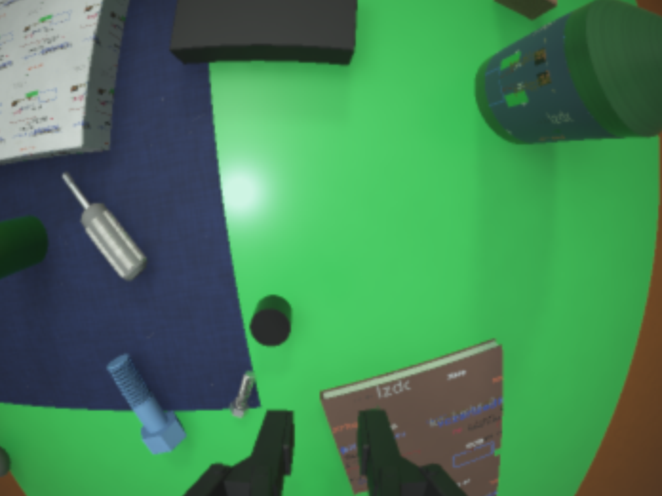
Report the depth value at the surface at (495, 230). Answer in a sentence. From the lens, the surface at (495, 230) is about 0.221 metres away.
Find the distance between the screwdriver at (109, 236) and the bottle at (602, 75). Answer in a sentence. Taking depth into account, the screwdriver at (109, 236) and the bottle at (602, 75) are 0.262 metres apart.
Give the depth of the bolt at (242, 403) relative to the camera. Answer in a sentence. The bolt at (242, 403) has a depth from the camera of 0.220 metres.
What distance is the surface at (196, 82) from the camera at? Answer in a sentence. From the viewpoint of this photo, the surface at (196, 82) is 0.188 metres away.
